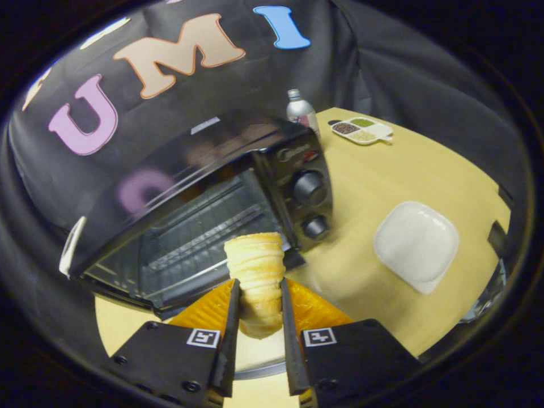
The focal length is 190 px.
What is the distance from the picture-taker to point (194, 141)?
0.201 metres

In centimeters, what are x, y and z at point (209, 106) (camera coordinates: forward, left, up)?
(50.3, 19.8, 36.9)

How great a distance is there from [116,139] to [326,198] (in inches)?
26.17

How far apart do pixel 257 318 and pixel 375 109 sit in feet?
3.507

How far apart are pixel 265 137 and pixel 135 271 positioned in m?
0.280

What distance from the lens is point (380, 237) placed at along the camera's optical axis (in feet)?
0.801

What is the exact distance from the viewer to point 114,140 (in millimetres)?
416

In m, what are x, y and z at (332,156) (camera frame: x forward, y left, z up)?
(0.440, -0.155, 0.140)

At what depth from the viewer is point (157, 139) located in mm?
499

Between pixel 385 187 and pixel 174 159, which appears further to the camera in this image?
pixel 385 187

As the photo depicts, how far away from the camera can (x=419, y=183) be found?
297 mm

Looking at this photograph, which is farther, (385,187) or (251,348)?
(385,187)

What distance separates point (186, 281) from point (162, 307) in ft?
0.221

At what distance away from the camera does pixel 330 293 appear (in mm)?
210

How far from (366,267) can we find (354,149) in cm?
35.1

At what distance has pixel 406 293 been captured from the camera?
0.170 metres

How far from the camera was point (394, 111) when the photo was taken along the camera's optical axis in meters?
0.681

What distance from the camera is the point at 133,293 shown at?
0.571ft

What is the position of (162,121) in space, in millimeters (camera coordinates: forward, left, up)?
(469, 346, 312)

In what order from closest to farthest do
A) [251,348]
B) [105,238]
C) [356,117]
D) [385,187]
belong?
[105,238]
[251,348]
[385,187]
[356,117]

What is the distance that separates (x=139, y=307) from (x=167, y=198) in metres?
0.213

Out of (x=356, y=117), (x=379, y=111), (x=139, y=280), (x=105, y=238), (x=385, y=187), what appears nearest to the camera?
(x=105, y=238)
